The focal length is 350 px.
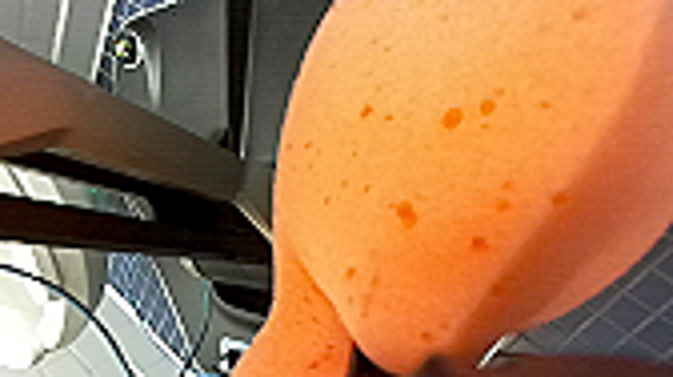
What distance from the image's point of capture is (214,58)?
458 mm

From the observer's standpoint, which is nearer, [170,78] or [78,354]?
[170,78]

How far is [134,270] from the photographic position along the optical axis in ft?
3.25

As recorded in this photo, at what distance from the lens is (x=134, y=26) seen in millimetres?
510

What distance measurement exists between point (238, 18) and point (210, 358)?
1.530 feet

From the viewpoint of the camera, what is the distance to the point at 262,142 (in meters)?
0.47

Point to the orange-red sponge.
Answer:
(450,174)

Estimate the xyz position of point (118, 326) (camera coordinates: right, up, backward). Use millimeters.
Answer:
(-633, -410, -1055)

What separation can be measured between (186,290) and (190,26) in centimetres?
36.8

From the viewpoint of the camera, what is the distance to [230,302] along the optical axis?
43.8 centimetres

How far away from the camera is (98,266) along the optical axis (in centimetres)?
51.5

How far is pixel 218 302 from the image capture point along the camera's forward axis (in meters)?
0.44

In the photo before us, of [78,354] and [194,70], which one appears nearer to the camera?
[194,70]

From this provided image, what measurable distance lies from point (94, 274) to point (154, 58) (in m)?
0.33

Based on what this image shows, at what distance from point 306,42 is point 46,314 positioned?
524mm

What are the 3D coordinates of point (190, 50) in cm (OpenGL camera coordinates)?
(-18.7, 19.3, -47.7)

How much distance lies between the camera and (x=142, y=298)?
3.281 ft
